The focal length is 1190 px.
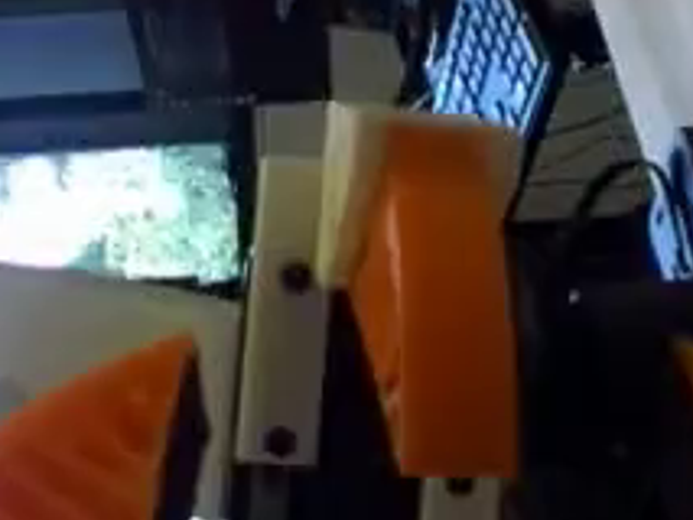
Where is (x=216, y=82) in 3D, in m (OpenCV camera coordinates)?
(-0.223, -0.305, 2.089)

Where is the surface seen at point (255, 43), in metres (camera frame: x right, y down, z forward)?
(-0.151, -0.362, 2.029)

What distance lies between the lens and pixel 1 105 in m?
3.119

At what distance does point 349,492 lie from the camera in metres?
0.290

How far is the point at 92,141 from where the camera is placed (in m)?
3.126

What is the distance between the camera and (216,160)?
315.2 cm

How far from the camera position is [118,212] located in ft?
10.166

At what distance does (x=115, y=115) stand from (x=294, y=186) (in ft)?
9.557

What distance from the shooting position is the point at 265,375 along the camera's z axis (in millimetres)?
282

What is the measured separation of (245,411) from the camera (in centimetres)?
28.5

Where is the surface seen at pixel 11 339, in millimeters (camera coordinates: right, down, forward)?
(-94, 23, 342)

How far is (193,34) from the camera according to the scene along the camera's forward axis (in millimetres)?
2011

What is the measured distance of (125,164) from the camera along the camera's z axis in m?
3.144
